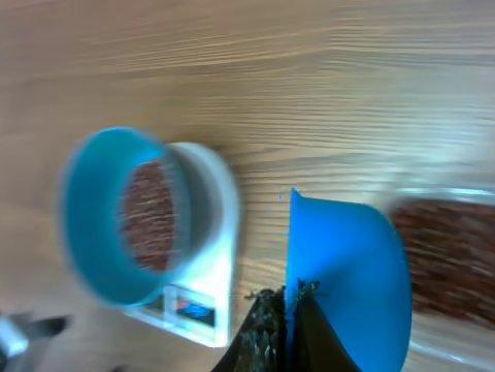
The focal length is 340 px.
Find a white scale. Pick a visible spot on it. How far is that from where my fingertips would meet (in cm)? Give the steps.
Where the fingertips would meet: at (293, 307), depth ≈ 9.5 cm
White scale: at (188, 311), depth ≈ 38.2 cm
Ahead = object depth − fingertip depth = 38.2 − 9.5 = 28.7 cm
Right of the fingertips ≈ -12.1 cm
Down from the fingertips ≈ 11.1 cm
Straight-line distance = √(ahead² + right² + down²) = √(28.7² + (-12.1)² + 11.1²) = 33.1 cm
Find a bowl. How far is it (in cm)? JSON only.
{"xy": [119, 148], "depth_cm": 34.9}
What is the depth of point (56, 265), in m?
0.51
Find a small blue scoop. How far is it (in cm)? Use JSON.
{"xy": [362, 293], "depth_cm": 10.1}
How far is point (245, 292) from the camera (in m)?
0.37
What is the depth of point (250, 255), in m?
0.37
